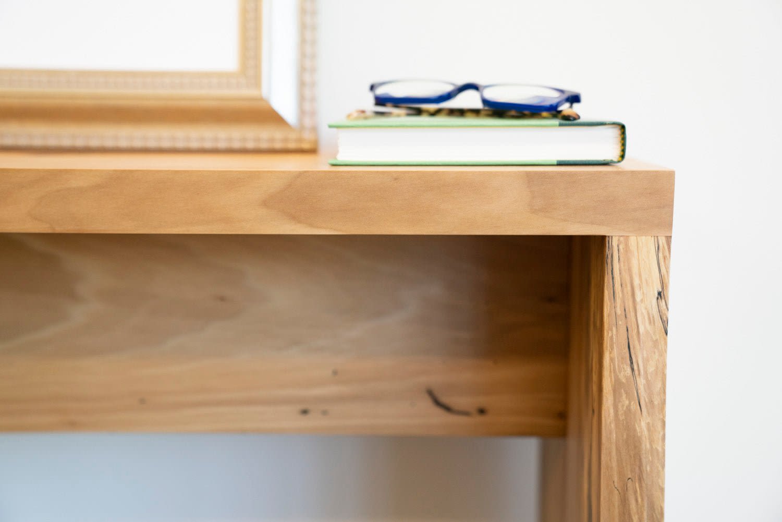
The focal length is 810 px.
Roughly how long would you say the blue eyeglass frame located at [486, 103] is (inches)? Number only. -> 5.6
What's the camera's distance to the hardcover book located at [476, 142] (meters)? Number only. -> 0.505
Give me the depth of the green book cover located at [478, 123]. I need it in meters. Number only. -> 0.501
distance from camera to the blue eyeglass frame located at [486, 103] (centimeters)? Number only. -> 54.6
